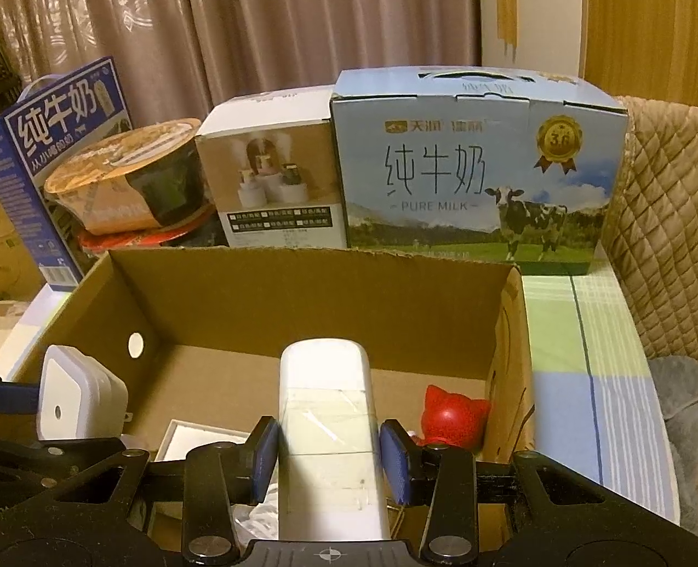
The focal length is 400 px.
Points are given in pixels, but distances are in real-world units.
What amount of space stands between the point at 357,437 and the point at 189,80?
1465 millimetres

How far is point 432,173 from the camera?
353 millimetres

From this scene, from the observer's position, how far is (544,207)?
0.363 meters

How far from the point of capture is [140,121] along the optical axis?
1355 mm

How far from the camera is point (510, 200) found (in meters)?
0.362

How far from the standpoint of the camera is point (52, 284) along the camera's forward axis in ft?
1.600

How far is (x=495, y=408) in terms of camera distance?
0.257 meters

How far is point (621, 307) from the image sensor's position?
376 millimetres

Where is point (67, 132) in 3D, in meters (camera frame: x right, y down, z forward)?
(-0.355, -0.206, 0.411)

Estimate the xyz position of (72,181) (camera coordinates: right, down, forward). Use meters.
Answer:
(-0.285, -0.116, 0.350)

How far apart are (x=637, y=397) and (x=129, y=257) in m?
0.465

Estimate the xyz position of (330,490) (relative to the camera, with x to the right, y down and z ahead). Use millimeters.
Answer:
(-5, 65, 118)

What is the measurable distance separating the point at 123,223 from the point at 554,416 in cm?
46.1

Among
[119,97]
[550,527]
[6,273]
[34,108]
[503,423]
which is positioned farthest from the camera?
[6,273]

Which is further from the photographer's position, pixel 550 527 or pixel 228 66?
pixel 228 66

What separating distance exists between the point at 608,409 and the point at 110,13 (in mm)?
1729

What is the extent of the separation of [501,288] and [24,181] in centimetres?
50.6

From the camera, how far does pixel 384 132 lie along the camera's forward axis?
331 mm

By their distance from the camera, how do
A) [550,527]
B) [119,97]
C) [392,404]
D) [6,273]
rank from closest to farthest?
[550,527]
[392,404]
[119,97]
[6,273]

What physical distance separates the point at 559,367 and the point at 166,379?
1.215ft

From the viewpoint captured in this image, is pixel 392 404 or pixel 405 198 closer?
pixel 392 404

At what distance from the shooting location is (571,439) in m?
0.279
